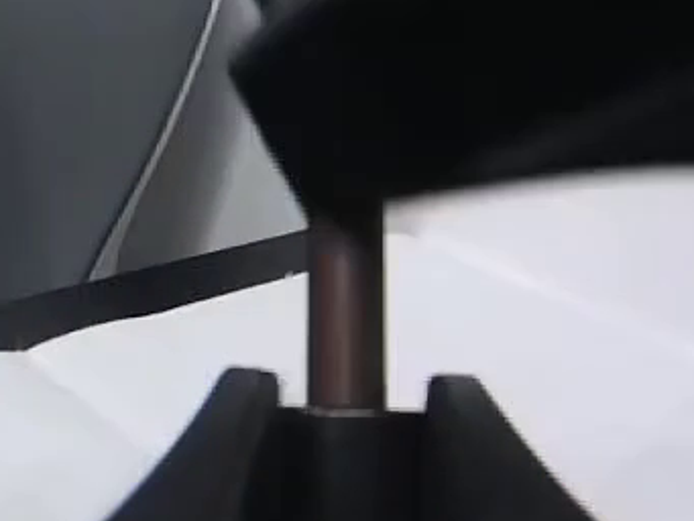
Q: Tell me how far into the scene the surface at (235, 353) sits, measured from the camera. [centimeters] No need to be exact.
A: 63 centimeters.
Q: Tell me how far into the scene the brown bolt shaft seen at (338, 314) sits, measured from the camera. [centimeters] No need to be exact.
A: 11 centimeters.
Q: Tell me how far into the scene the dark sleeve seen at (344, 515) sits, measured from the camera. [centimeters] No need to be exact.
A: 11 centimeters.
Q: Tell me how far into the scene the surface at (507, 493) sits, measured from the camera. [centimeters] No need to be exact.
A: 9 centimeters.
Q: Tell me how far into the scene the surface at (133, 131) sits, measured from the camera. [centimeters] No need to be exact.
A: 91 centimeters.
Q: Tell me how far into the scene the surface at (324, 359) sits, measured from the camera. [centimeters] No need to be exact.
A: 11 centimeters.
